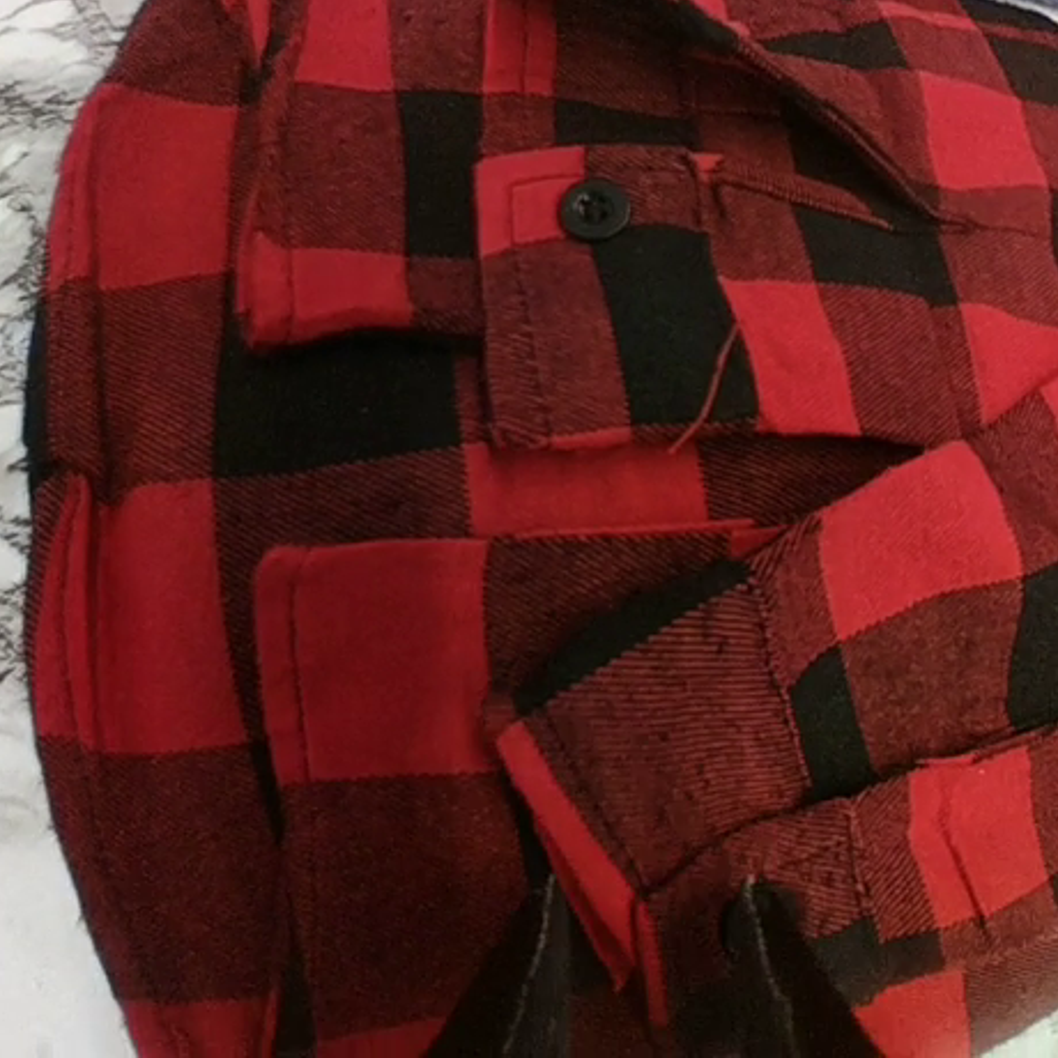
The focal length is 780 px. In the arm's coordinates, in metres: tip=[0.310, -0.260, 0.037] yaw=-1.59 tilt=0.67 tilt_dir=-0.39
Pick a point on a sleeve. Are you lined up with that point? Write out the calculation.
Sleeve: pixel (1040, 665)
Where the gripper would land if lowered straight down: (632, 903)
Error right in the picture ≈ 0.084 m
Error up in the picture ≈ 0.032 m
Picture right, in the arm's axes = (cos(yaw), sin(yaw)) = (cos(-1.59), sin(-1.59)) = (-0.019, -1.000)
Picture up, in the arm's axes = (-sin(yaw), cos(yaw)) = (1.000, -0.019)
Move = error right · picture right + error up · picture up = 0.084 · (-0.019, -1.000) + 0.032 · (1.000, -0.019) = (0.030, -0.085) m
New position = tip + move = (0.310, -0.260) + (0.030, -0.085) = (0.340, -0.345) m
Distance to move = √(0.030² + (-0.085)²) = 0.090 m
Lined up (within 0.02 m)? 0.090 ≥ 0.02, so no
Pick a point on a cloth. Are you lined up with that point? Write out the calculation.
Cloth: pixel (663, 442)
Where the gripper would land if lowered straight down: (632, 903)
Error right in the picture ≈ 0.008 m
Error up in the picture ≈ 0.069 m
Picture right, in the arm's axes = (cos(yaw), sin(yaw)) = (cos(-1.59), sin(-1.59)) = (-0.019, -1.000)
Picture up, in the arm's axes = (-sin(yaw), cos(yaw)) = (1.000, -0.019)
Move = error right · picture right + error up · picture up = 0.008 · (-0.019, -1.000) + 0.069 · (1.000, -0.019) = (0.069, -0.009) m
New position = tip + move = (0.310, -0.260) + (0.069, -0.009) = (0.379, -0.269) m
Distance to move = √(0.069² + (-0.009)²) = 0.070 m
Lined up (within 0.02 m)? 0.070 ≥ 0.02, so no
